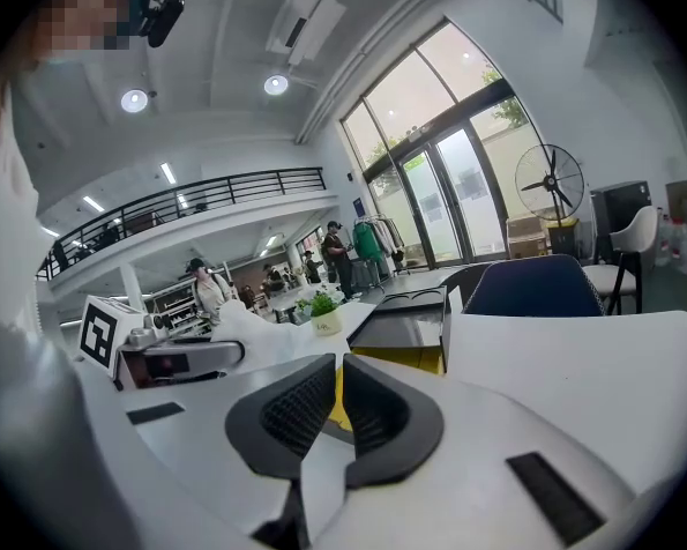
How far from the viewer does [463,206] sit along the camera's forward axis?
8.572 ft

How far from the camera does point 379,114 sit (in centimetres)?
302.8

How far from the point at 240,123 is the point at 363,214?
4368mm

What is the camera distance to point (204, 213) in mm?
2896

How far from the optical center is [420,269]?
3.81 m

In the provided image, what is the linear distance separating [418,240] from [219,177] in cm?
483.3

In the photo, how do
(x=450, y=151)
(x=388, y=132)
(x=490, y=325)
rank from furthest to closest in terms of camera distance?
(x=388, y=132) → (x=450, y=151) → (x=490, y=325)

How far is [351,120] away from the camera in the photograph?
3662 millimetres

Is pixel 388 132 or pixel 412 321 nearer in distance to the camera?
pixel 412 321

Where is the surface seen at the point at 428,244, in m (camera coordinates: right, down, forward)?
(1.786, -0.632, 3.415)

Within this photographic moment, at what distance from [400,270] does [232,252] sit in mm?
5391

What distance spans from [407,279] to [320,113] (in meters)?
4.68

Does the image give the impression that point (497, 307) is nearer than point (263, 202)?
Yes

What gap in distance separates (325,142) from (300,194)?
184.2 cm

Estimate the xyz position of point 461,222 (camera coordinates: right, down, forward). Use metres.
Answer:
(2.121, -0.932, 2.731)

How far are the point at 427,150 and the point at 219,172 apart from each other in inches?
184.28

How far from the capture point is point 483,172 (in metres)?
2.11

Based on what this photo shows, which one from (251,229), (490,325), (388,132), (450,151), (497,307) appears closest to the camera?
(490,325)

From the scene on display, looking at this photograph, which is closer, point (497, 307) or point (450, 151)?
point (497, 307)

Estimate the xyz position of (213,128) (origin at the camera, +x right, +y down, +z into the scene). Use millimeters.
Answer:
(-3466, -3858, 3109)

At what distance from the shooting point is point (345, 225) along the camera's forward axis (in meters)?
4.79

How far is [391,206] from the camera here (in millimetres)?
3821

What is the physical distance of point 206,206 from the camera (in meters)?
3.26
